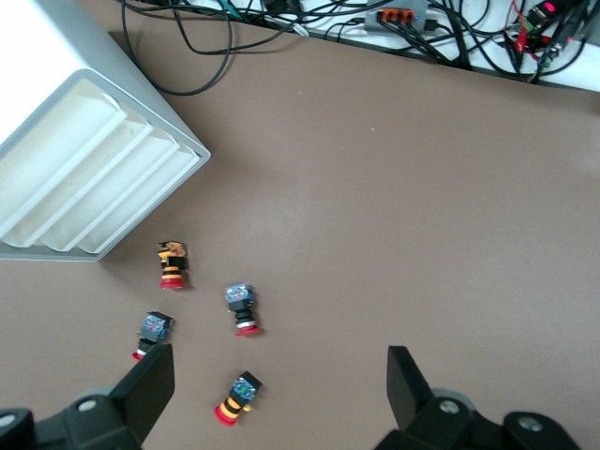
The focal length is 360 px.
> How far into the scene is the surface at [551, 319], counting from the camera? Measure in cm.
about 50.2 centimetres
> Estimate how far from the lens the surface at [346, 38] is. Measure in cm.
about 60.2 centimetres
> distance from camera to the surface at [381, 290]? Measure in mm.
about 548 millimetres
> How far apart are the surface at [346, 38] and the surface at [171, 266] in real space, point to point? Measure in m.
about 0.474 metres
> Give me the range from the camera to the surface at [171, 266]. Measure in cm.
about 58.7 centimetres
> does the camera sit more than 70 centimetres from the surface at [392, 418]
nope
